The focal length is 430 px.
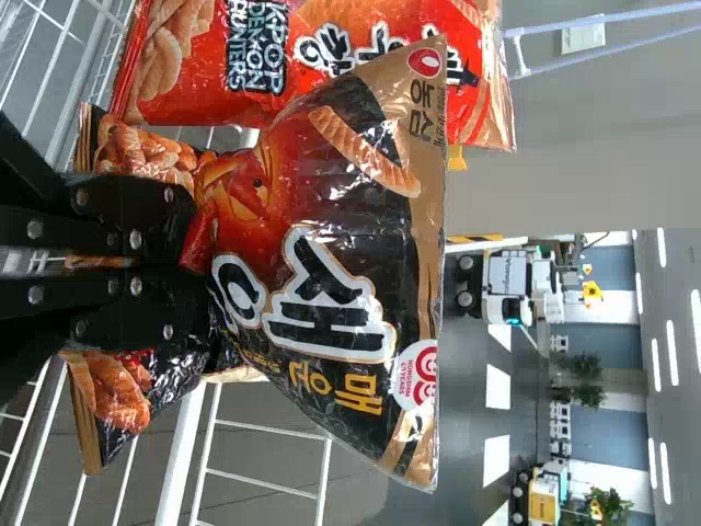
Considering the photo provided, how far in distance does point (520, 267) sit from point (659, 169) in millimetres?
2595

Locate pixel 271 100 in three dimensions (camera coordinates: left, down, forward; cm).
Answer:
(4.4, -8.5, 22.7)

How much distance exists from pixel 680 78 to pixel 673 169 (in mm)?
283

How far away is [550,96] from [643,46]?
0.810 ft

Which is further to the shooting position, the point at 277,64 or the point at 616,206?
the point at 616,206

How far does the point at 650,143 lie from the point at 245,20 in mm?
1330

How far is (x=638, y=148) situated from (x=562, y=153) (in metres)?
0.198

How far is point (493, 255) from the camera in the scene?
3.937 meters

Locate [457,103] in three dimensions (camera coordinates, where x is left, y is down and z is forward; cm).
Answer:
(-5.6, -8.6, 23.6)

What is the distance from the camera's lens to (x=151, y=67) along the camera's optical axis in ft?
0.712

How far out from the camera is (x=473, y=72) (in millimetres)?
236

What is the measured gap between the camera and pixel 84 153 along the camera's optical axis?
0.643ft

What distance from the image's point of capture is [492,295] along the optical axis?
3.851m

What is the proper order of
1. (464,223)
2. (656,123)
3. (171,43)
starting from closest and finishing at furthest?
(171,43) → (656,123) → (464,223)

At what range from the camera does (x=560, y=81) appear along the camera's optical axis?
4.100 ft

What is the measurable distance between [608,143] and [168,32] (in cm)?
132.4

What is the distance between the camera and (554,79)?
1.254 metres

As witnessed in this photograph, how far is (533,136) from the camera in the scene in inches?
51.49

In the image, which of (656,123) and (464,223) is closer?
(656,123)

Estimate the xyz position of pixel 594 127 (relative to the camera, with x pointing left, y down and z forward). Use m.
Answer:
(-0.685, -0.382, 1.229)

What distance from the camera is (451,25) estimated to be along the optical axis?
234 millimetres

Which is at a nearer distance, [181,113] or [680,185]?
[181,113]

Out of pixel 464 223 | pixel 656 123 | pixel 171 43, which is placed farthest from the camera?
pixel 464 223
